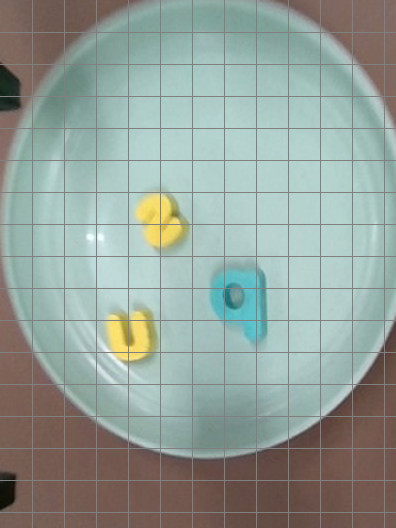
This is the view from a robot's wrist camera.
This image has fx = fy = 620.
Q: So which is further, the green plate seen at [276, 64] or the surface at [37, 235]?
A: the surface at [37, 235]
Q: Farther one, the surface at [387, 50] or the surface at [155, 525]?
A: Looks like the surface at [155, 525].
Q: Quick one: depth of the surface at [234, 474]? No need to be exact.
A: Maybe 0.29 metres.
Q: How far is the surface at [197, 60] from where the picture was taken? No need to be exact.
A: The surface at [197, 60] sits about 0.29 metres away.
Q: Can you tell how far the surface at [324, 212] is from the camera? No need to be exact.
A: About 0.26 metres.
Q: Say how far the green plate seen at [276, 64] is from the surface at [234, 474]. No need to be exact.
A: Best guess: 0.19 metres.
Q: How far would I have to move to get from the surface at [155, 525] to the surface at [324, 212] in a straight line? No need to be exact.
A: Around 0.18 metres, point to point.
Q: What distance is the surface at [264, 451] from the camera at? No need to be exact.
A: Roughly 0.28 metres.
